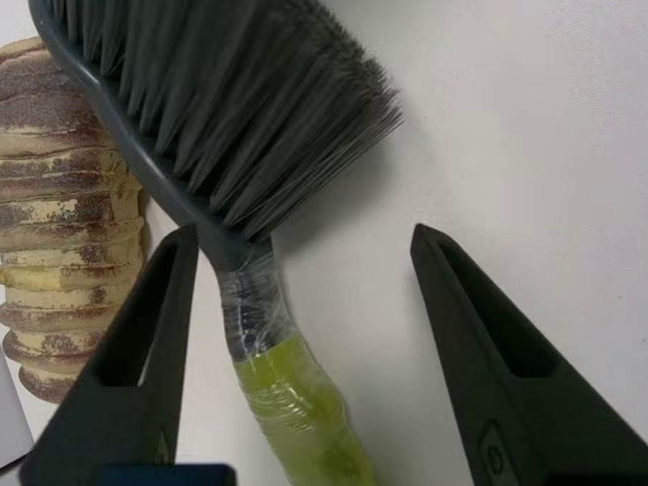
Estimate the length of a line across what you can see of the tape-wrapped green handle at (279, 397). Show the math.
True size ≈ 2.8 cm
Edges: (252, 411), (326, 375)
Apparent size = √((326 - 252)² + (411 - 375)²) = 82 px
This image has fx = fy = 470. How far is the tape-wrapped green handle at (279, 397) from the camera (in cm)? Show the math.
Depth = focal length × true size / apparent size = 470 × 2.8 / 82 = 16.0 cm
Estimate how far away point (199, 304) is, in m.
0.201
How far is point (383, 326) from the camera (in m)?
0.165
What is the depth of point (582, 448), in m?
0.071
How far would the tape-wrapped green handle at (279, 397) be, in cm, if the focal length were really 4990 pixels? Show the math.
Depth = focal length × true size / apparent size = 4990 × 2.8 / 82 = 170.4 cm
